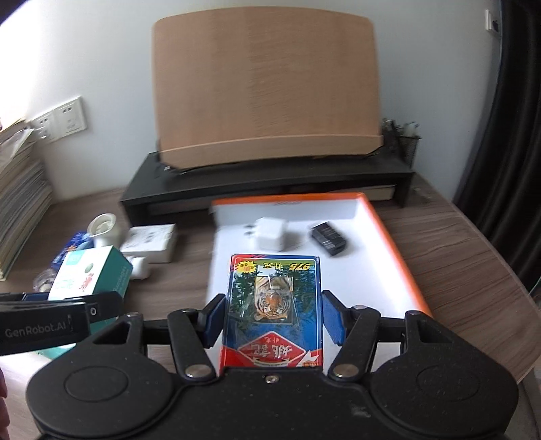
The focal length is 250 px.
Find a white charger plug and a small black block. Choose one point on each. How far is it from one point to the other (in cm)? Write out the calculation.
White charger plug: at (269, 234), depth ≈ 33.2 cm
Small black block: at (330, 239), depth ≈ 33.2 cm
Difference in the image plane ≈ 8.1 cm
Depth difference = 33.2 - 33.2 = 0.0 cm
Distance = √(difference in the image plane² + depth difference²) = √(8.1² + 0.0²) = 8.1 cm
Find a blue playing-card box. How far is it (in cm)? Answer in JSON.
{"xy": [274, 305], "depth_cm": 13.0}
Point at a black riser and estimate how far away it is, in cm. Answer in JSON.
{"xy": [271, 183], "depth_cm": 35.6}
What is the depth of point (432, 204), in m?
0.437
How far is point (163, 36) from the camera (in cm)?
28.0
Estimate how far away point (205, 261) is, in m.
0.337
